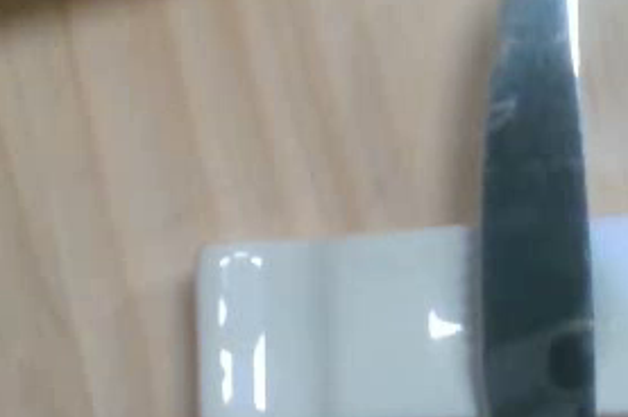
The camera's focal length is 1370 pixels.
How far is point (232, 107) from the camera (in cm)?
24.0
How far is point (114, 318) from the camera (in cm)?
23.8
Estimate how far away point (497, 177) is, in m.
0.209
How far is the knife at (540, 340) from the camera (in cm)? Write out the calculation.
Actual size ~ 1.7 cm
Edges: (477, 342), (592, 339)
Size in the image = sqrt((592 - 477)**2 + (342 - 339)**2) = 115 px
Depth = focal length * actual size / size in the image = 1370 * 1.7 / 115 = 20.3 cm
